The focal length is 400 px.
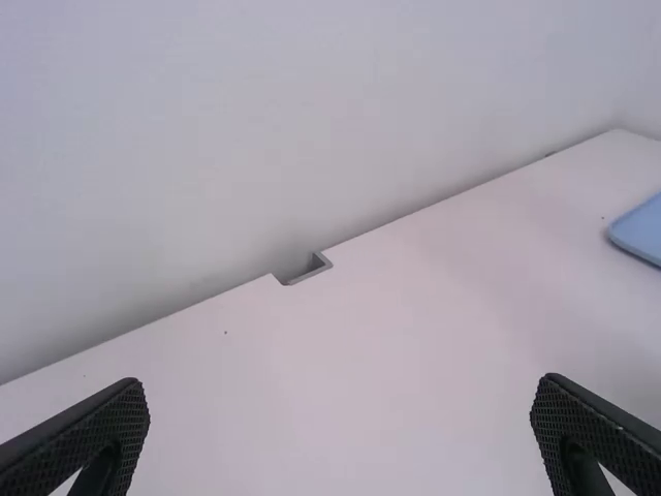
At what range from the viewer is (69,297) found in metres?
0.358

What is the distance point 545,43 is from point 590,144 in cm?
29.8

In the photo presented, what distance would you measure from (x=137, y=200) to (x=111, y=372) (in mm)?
151

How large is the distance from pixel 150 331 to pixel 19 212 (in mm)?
148

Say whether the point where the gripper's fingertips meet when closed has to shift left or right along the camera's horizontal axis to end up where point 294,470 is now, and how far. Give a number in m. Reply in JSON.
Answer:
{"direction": "left", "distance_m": 0.033}

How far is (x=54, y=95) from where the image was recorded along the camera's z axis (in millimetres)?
279

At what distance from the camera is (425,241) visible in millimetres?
515

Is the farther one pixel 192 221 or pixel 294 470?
pixel 192 221

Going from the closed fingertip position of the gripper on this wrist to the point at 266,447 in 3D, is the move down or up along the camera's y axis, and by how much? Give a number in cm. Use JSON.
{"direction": "down", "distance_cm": 11.2}

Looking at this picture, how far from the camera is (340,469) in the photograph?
0.950ft

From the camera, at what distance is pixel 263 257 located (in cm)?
47.0

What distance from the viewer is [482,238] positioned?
0.524 metres

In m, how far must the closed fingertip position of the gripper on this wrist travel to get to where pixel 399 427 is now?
0.250

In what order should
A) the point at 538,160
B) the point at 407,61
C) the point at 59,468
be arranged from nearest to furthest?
the point at 59,468 < the point at 407,61 < the point at 538,160

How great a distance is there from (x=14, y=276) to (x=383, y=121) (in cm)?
38.8

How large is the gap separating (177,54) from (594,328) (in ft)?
1.506

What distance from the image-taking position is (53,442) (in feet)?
0.213

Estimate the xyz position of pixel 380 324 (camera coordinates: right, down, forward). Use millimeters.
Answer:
(41, 73, 401)

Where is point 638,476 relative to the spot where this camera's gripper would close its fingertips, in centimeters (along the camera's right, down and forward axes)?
(4.7, 0.1, -3.2)

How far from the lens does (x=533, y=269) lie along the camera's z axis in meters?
0.476

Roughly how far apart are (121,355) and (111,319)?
48mm

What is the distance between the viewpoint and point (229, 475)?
284 mm

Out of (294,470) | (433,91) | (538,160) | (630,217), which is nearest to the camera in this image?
(294,470)

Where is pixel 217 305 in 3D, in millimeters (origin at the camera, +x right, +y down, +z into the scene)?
(-126, 55, 417)

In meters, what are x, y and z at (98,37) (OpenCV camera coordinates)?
(-0.167, -0.149, 0.278)

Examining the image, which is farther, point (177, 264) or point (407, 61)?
point (407, 61)

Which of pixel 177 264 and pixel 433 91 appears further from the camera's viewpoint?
pixel 433 91
